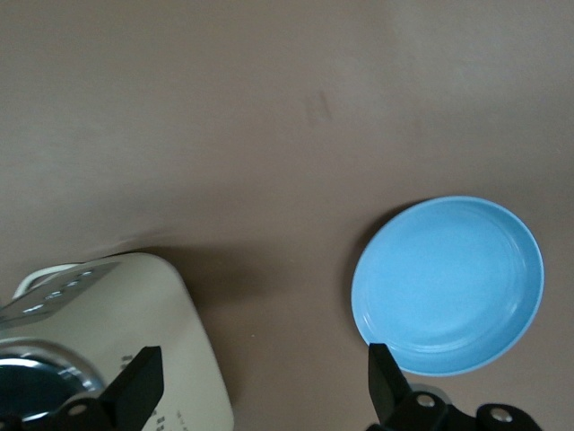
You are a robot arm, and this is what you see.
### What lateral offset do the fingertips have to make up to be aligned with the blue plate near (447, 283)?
right by 0.180 meters

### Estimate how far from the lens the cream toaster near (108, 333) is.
0.227 meters

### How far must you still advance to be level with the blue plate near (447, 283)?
0.208 meters

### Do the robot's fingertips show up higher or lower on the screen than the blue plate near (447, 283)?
lower

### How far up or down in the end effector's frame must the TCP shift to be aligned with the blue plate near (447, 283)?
down by 0.025 meters

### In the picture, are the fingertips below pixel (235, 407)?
no

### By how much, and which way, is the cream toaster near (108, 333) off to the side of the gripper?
left by 0.109 meters

